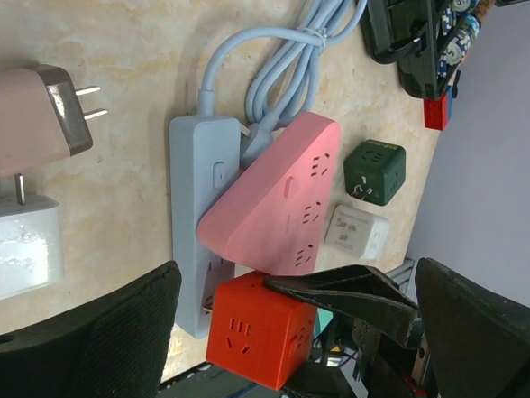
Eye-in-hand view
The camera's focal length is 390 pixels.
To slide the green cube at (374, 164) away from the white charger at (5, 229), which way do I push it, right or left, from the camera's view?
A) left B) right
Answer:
B) right
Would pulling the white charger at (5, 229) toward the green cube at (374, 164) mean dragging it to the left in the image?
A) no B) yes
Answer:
A) no
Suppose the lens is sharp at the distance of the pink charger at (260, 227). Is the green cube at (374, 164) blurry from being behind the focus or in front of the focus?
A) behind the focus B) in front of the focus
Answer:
A) behind the focus
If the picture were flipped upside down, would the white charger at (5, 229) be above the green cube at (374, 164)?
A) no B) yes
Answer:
B) yes
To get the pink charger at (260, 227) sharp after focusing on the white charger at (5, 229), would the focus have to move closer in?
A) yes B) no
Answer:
B) no
